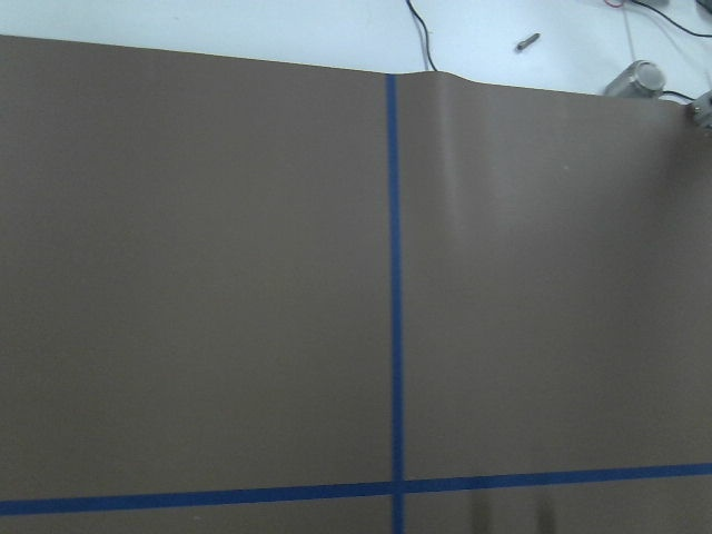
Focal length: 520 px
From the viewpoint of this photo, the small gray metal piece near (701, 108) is 59 cm away.
